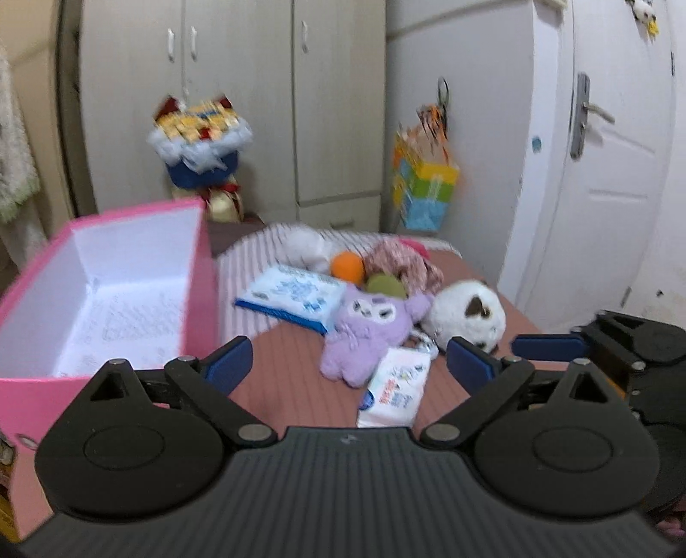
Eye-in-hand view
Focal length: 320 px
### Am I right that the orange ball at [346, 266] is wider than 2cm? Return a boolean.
True

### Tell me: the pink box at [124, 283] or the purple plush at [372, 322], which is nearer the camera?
The purple plush.

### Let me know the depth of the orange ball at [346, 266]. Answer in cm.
Approx. 38.0cm.

